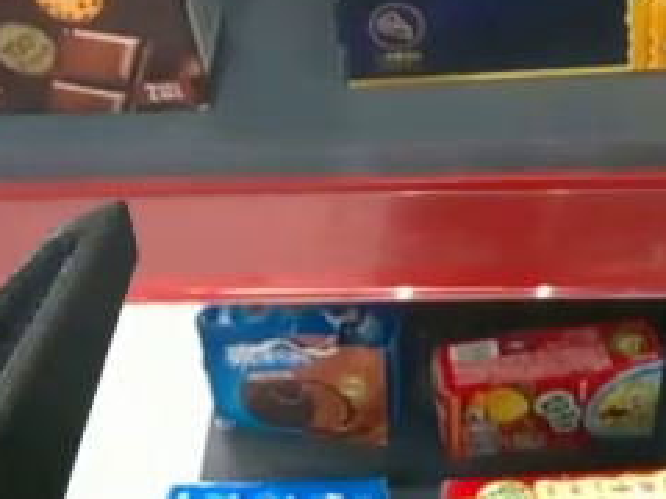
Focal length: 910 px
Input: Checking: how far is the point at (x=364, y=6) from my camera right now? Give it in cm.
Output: 25.4cm
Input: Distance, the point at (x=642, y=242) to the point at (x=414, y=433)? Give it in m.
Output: 0.387m
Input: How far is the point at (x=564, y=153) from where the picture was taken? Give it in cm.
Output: 25.6cm
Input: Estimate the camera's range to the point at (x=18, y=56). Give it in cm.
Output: 27.5cm
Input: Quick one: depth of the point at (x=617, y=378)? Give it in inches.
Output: 21.9in
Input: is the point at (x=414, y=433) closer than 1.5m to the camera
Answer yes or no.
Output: yes
